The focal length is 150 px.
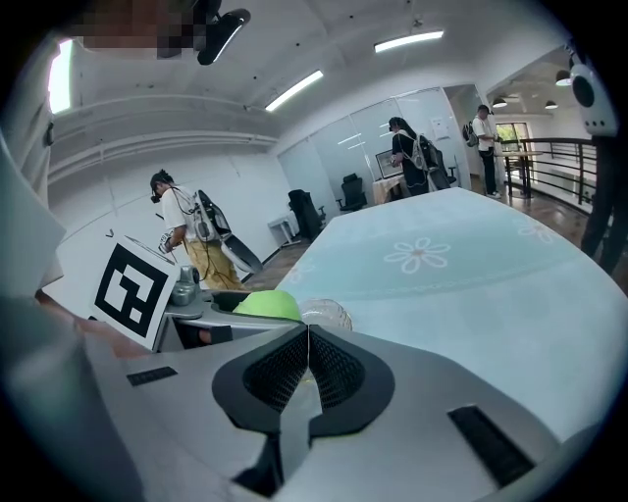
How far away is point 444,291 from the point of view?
0.629 feet

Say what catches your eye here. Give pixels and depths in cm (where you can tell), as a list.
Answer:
- dish (327,315): 24.9 cm
- cabbage (264,304)

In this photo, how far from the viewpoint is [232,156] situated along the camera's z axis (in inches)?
105.68

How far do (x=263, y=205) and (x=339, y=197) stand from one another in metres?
1.836

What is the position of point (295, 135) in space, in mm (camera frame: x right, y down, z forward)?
(-441, -2880, 3174)

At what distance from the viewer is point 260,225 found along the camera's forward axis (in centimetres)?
316.2

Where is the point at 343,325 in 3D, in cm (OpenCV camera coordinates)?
(4.7, 11.6, 21.4)

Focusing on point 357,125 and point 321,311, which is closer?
point 321,311

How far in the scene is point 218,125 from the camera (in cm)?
215.6

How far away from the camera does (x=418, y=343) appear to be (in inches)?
5.89

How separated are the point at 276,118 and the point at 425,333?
4.742 meters

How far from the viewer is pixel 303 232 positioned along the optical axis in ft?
9.861

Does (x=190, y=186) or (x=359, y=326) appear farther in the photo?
(x=190, y=186)

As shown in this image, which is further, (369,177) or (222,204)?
(369,177)

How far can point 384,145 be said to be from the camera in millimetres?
2652

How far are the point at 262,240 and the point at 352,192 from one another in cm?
227.0

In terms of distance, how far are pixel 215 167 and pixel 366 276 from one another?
11.072 ft

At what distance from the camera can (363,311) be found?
242 mm
